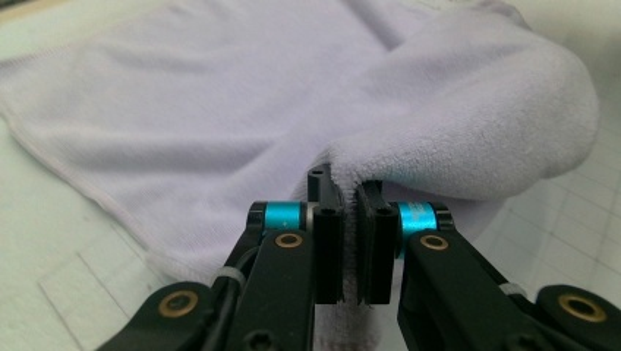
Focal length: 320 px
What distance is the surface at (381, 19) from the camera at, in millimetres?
322 mm
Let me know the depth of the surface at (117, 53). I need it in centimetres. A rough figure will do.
27 cm
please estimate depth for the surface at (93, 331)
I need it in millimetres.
142 mm
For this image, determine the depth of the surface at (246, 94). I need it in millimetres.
241 mm
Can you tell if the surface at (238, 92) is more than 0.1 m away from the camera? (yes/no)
yes
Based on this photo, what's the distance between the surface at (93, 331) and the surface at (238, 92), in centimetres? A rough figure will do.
17 cm
